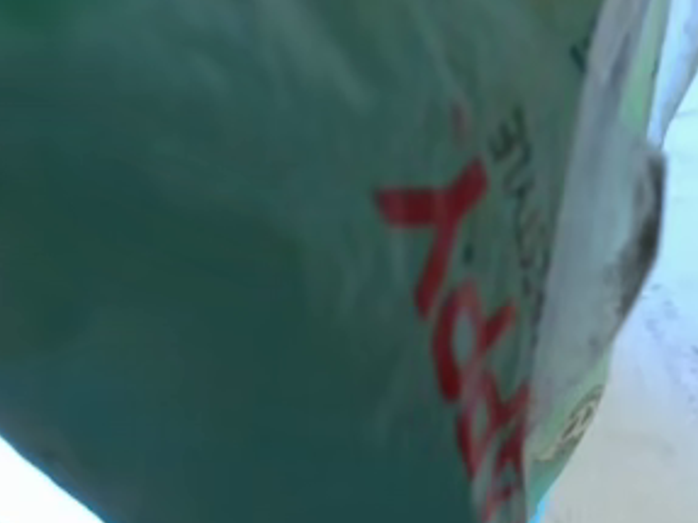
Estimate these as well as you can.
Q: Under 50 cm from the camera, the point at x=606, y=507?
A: yes
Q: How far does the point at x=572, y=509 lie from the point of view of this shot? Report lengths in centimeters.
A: 27.2
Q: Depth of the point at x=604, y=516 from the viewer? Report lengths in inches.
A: 10.4
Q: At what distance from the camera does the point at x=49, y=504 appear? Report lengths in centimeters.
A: 14.9
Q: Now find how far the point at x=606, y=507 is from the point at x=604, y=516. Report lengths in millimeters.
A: 6
